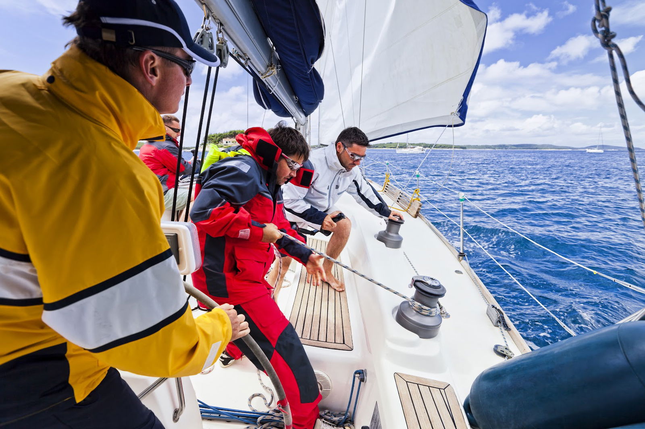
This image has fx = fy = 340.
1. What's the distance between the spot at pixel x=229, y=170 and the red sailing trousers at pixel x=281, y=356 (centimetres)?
About 95 cm apart.
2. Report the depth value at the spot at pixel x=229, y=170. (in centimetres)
It's 168 cm away.
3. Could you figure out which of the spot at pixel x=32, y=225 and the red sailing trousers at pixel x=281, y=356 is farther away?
Probably the red sailing trousers at pixel x=281, y=356.
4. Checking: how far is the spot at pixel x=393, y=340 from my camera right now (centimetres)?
About 160 cm.
